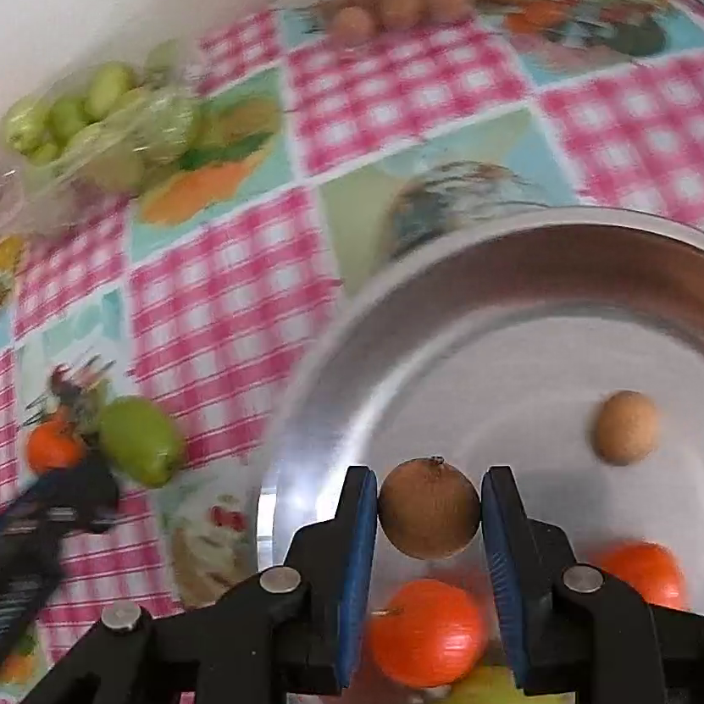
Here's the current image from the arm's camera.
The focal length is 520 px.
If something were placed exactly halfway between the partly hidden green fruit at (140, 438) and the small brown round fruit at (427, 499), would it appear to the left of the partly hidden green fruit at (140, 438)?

no

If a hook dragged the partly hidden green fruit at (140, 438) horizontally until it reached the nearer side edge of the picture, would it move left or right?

left

